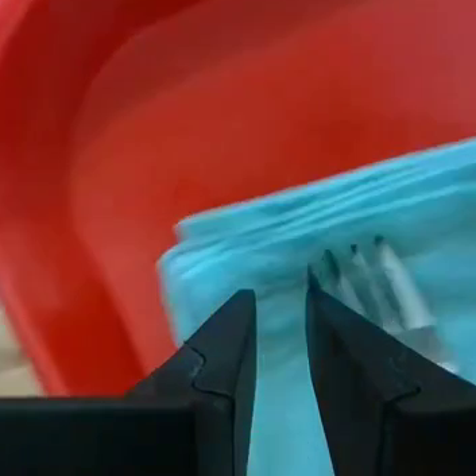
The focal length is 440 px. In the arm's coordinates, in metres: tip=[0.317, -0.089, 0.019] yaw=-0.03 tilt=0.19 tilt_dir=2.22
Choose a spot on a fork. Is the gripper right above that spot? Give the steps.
Fork: at (378, 282)
Going straight down, the gripper lands at: (287, 303)
Error right in the image ≈ 0.023 m
Error up in the image ≈ 0.007 m
Image right, in the arm's axes = (cos(yaw), sin(yaw)) = (cos(-0.03), sin(-0.03)) = (1.000, -0.030)
Image up, in the arm's axes = (-sin(yaw), cos(yaw)) = (0.030, 1.000)
Move = error right · image right + error up · image up = 0.023 · (1.000, -0.030) + 0.007 · (0.030, 1.000) = (0.023, 0.006) m
Target = tip + move = (0.317, -0.089) + (0.023, 0.006) = (0.340, -0.083) m
Distance to move = √(0.023² + 0.006²) = 0.024 m
Lined up (within 0.02 m)? 0.024 ≥ 0.02, so no
